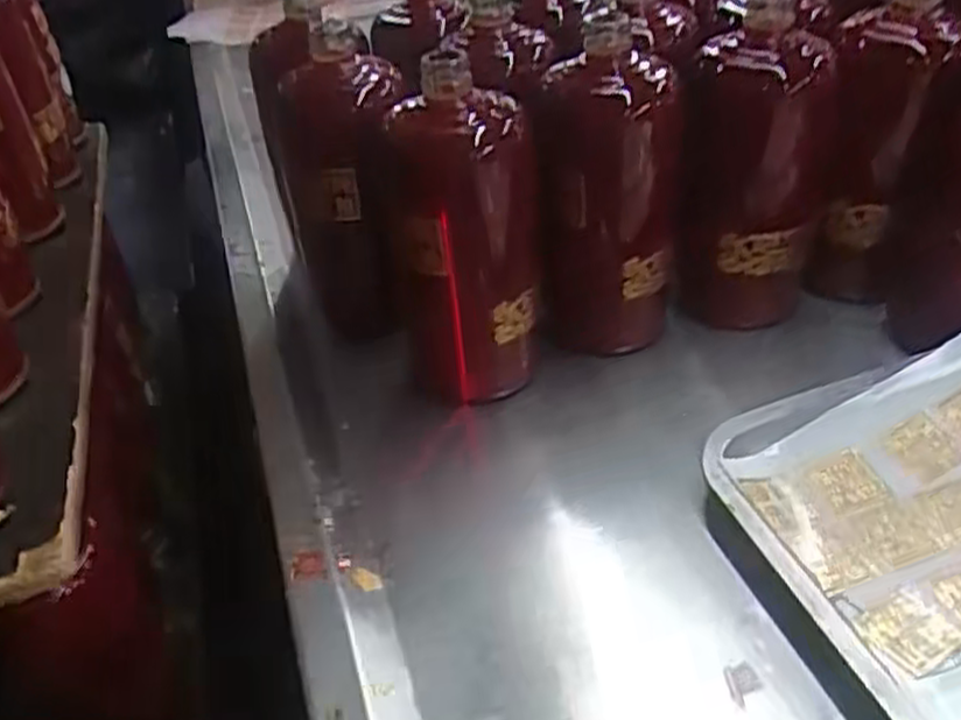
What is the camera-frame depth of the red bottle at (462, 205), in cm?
50.2
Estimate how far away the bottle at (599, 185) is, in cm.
52.3
